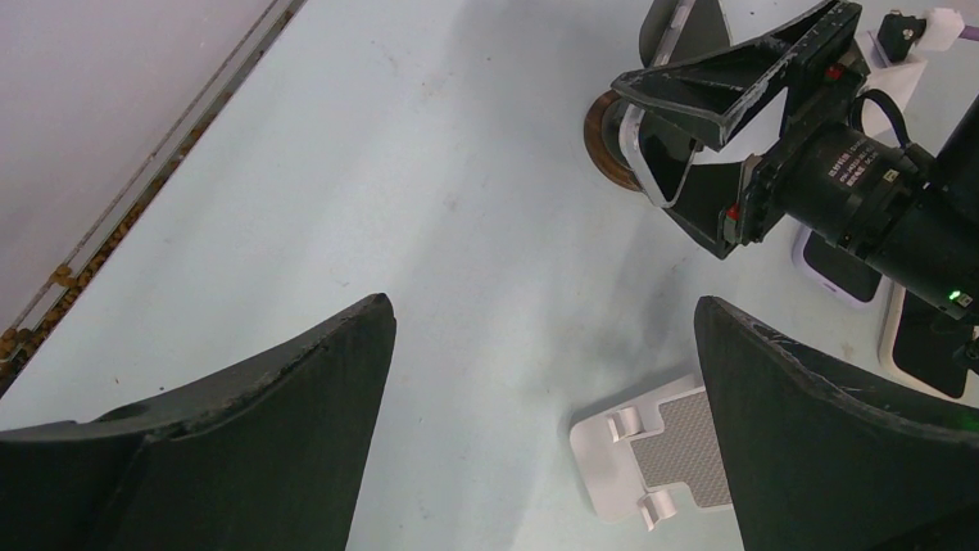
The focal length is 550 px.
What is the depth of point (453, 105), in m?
0.42
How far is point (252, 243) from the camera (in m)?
0.36
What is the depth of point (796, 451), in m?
0.09
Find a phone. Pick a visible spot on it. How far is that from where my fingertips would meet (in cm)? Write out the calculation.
Where the fingertips would meet: pixel (538, 311), depth ≈ 14.9 cm
Phone: pixel (825, 262), depth ≈ 44.2 cm
Forward = object depth − fingertip depth = 44.2 − 14.9 = 29.3 cm
Right of the fingertips ≈ 22.6 cm
Down from the fingertips ≈ -0.4 cm
Straight-line distance = √(forward² + right² + down²) = √(29.3² + 22.6² + (-0.4)²) = 37.0 cm
